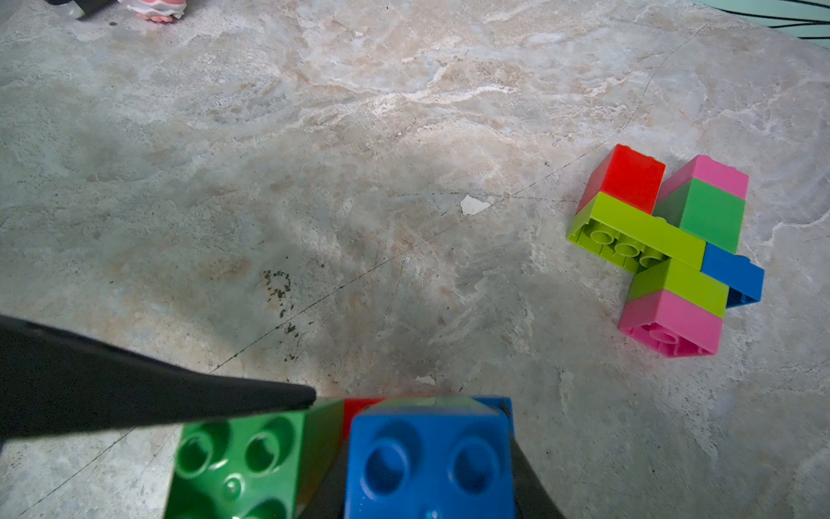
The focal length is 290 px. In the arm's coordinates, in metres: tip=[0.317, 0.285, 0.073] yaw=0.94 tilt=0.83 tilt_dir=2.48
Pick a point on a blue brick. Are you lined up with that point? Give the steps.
Blue brick: pixel (428, 447)
Going straight down, the gripper lands at: (424, 422)
Error right in the image ≈ -0.001 m
Error up in the image ≈ 0.000 m
Image right, in the arm's axes = (cos(yaw), sin(yaw)) = (cos(0.94), sin(0.94)) = (0.590, 0.808)
Image up, in the arm's axes = (-sin(yaw), cos(yaw)) = (-0.808, 0.590)
Move = error right × image right + error up × image up = -0.001 × (0.590, 0.808) + 0.000 × (-0.808, 0.590) = (-0.001, -0.001) m
Target = tip + move = (0.317, 0.285) + (-0.001, -0.001) = (0.316, 0.284) m
Length of the move = √((-0.001)² + (-0.001)²) = 0.001 m
Lined up (within 0.02 m)? 0.001 < 0.02, so yes
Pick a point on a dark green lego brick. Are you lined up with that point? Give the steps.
Dark green lego brick: pixel (701, 209)
Going straight down, the gripper lands at: (424, 422)
Error right in the image ≈ 0.175 m
Error up in the image ≈ 0.104 m
Image right, in the arm's axes = (cos(yaw), sin(yaw)) = (cos(0.94), sin(0.94)) = (0.590, 0.808)
Image up, in the arm's axes = (-sin(yaw), cos(yaw)) = (-0.808, 0.590)
Move = error right × image right + error up × image up = 0.175 × (0.590, 0.808) + 0.104 × (-0.808, 0.590) = (0.019, 0.203) m
Target = tip + move = (0.317, 0.285) + (0.019, 0.203) = (0.336, 0.488) m
Length of the move = √(0.019² + 0.203²) = 0.204 m
Lined up (within 0.02 m)? 0.204 ≥ 0.02, so no
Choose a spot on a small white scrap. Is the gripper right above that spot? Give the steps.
Small white scrap: pixel (474, 206)
Going straight down, the gripper lands at: (424, 422)
Error right in the image ≈ 0.038 m
Error up in the image ≈ 0.121 m
Image right, in the arm's axes = (cos(yaw), sin(yaw)) = (cos(0.94), sin(0.94)) = (0.590, 0.808)
Image up, in the arm's axes = (-sin(yaw), cos(yaw)) = (-0.808, 0.590)
Move = error right × image right + error up × image up = 0.038 × (0.590, 0.808) + 0.121 × (-0.808, 0.590) = (-0.075, 0.102) m
Target = tip + move = (0.317, 0.285) + (-0.075, 0.102) = (0.242, 0.387) m
Length of the move = √((-0.075)² + 0.102²) = 0.127 m
Lined up (within 0.02 m)? 0.127 ≥ 0.02, so no
